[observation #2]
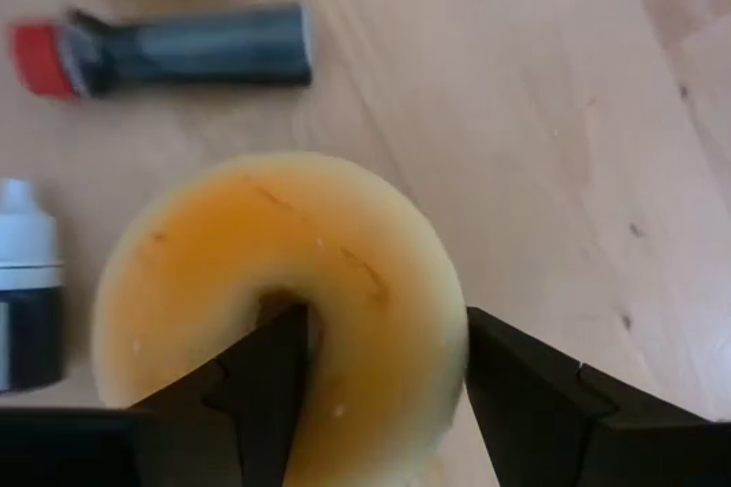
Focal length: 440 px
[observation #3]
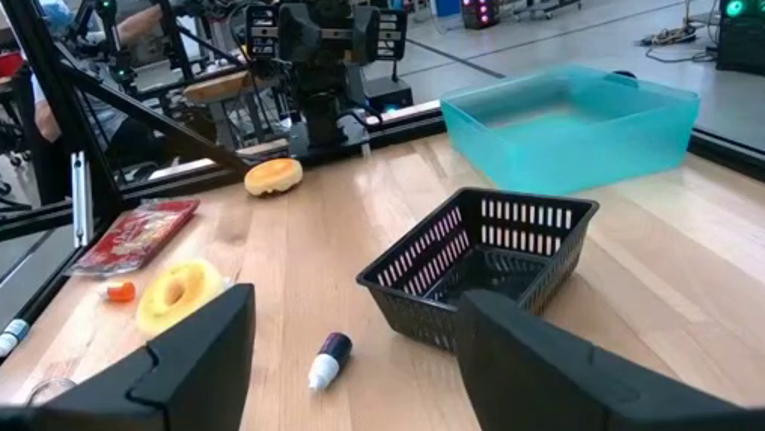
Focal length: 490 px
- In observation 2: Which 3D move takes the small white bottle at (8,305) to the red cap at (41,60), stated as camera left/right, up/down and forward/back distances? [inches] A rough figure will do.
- right by 0 in, then up by 2 in, then back by 0 in
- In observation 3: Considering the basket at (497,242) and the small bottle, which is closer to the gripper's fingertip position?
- the small bottle
